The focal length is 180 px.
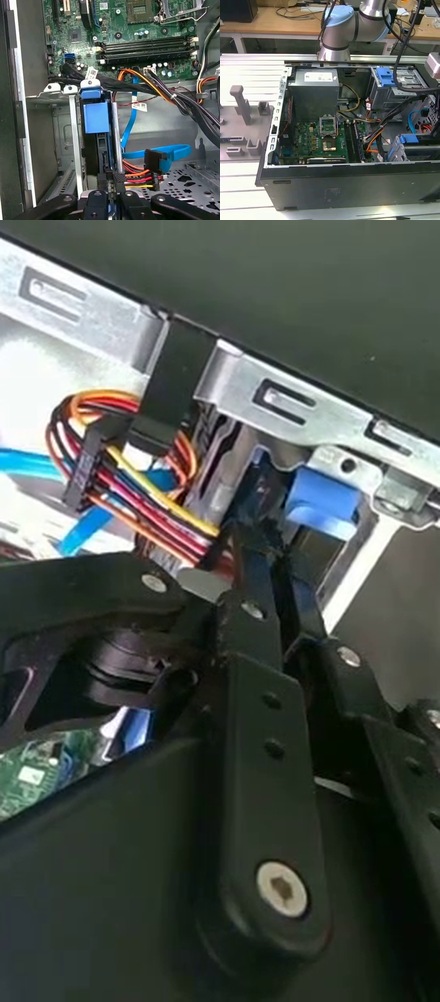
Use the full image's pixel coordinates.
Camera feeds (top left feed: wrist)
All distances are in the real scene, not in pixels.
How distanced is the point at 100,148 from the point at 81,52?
7.49 inches

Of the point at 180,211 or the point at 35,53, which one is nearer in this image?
the point at 180,211

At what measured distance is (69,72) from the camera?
24.7 centimetres

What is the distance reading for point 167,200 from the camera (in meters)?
0.109

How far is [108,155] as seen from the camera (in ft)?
0.554

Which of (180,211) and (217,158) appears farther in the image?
(217,158)

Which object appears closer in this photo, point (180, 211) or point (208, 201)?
point (180, 211)

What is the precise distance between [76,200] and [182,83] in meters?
0.267

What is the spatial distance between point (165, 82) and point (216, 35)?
0.369 ft

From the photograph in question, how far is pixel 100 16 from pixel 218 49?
204 millimetres

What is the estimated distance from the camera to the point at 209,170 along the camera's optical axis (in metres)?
0.296

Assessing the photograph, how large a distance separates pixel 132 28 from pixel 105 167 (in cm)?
23.3

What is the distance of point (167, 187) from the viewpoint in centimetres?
24.9

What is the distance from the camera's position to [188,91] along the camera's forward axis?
310 mm

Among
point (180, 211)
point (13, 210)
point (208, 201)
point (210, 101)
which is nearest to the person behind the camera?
point (180, 211)

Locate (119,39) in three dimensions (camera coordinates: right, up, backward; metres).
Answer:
(0.016, 0.116, -0.301)

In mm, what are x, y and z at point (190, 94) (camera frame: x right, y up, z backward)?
(134, 26, -311)

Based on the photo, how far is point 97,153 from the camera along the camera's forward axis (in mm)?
166

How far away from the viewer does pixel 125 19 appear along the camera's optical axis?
0.989 ft

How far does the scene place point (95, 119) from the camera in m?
0.160

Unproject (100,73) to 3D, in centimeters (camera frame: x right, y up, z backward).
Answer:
(-1.5, 6.0, -30.1)

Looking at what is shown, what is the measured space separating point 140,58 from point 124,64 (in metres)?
0.028

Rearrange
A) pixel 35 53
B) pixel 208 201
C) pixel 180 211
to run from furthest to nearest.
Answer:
pixel 35 53, pixel 208 201, pixel 180 211
